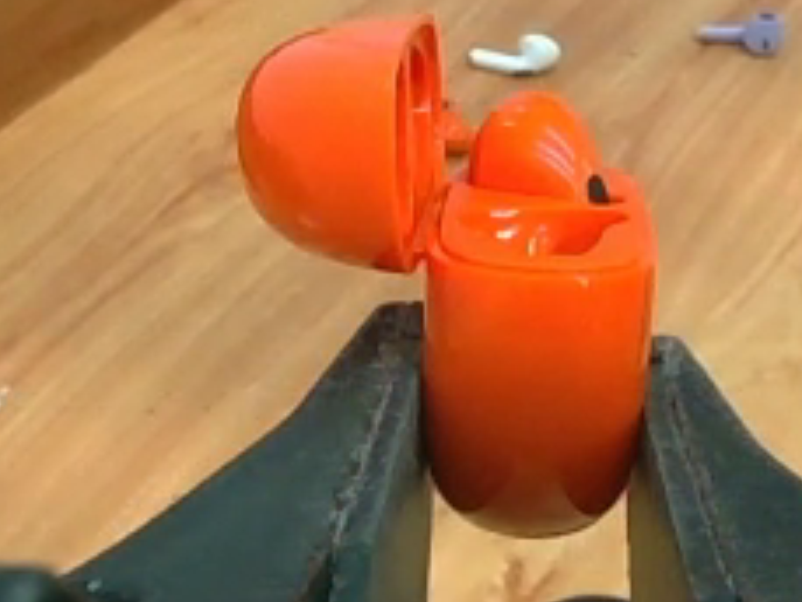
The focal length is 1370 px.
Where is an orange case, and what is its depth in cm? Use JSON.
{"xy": [537, 271], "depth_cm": 11.1}
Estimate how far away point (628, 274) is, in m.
0.11
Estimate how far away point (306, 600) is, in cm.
7.6
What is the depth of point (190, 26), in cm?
51.8
